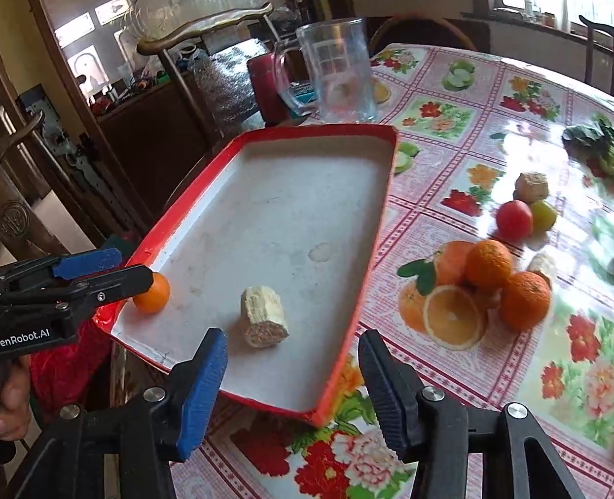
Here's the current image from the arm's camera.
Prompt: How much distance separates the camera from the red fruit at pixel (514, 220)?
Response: Estimated at 19.3 cm.

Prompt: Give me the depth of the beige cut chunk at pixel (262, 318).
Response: It's roughly 17.7 cm from the lens.

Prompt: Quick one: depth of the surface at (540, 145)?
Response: 27.6 cm, roughly.

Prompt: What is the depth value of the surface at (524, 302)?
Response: Maybe 14.5 cm.

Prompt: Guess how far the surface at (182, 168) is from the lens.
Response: Close to 117.4 cm.

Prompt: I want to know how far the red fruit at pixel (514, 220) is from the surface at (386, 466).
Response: About 19.1 cm.

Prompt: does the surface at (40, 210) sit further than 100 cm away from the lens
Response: Yes.

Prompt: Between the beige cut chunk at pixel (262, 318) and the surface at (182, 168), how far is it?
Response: roughly 117.8 cm

